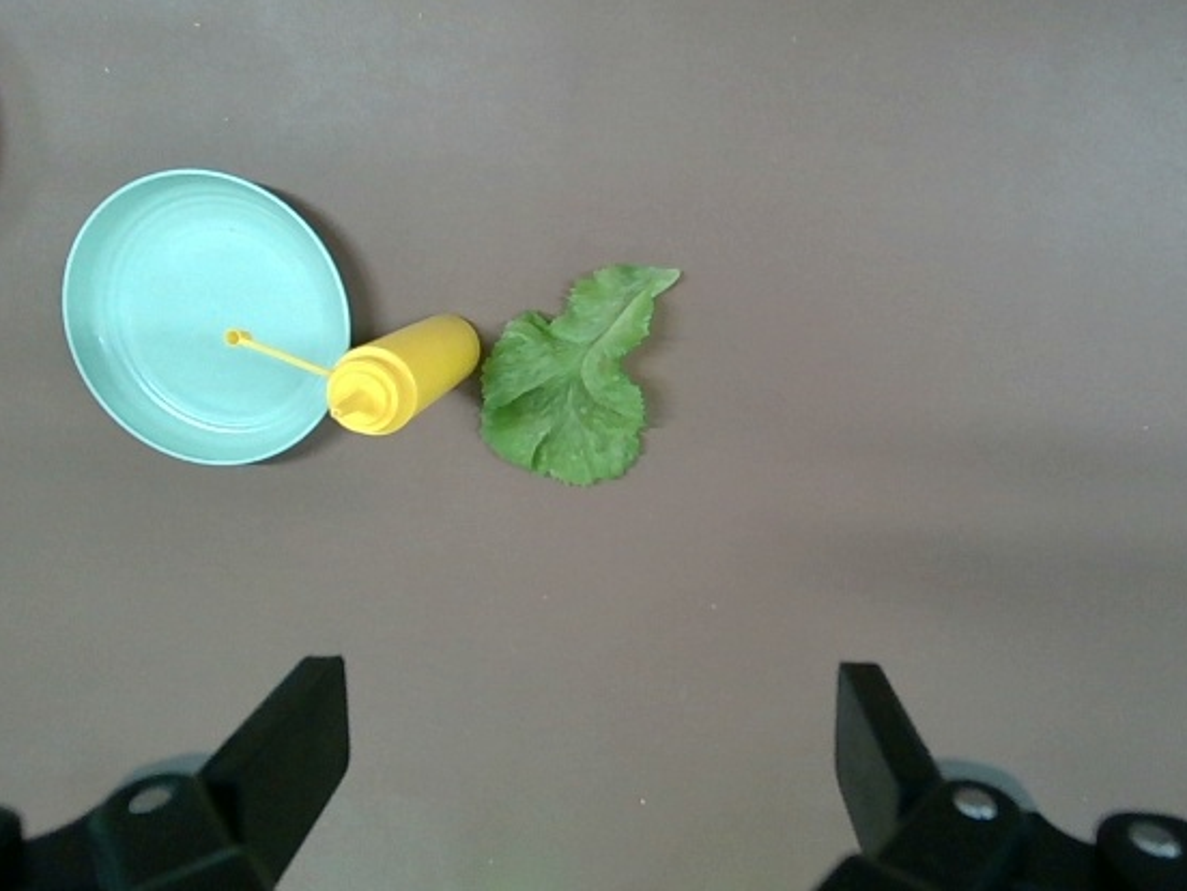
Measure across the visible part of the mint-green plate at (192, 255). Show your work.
True size ≈ 19.7 cm
Edges: (159, 449), (248, 181)
Size in pixels = √((248 − 159)² + (449 − 181)²) = 282 px
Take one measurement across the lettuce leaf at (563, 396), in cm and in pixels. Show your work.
True size ≈ 13.9 cm
Edges: (547, 474), (590, 276)
Size in pixels = √((590 − 547)² + (474 − 276)²) = 203 px
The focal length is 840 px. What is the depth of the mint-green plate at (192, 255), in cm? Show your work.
Distance from the camera = focal length × true size ÷ size in pixels = 840 × 19.7 ÷ 282 = 58.7 cm
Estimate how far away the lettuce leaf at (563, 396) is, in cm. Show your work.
Distance from the camera = focal length × true size ÷ size in pixels = 840 × 13.9 ÷ 203 = 57.5 cm
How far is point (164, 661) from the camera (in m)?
0.63
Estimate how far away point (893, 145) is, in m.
0.52
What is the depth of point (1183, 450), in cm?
54.9
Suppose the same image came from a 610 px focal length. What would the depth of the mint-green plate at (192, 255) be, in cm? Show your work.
Distance from the camera = focal length × true size ÷ size in pixels = 610 × 19.7 ÷ 282 = 42.6 cm
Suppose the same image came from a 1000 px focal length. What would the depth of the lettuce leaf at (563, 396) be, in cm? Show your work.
Distance from the camera = focal length × true size ÷ size in pixels = 1000 × 13.9 ÷ 203 = 68.5 cm
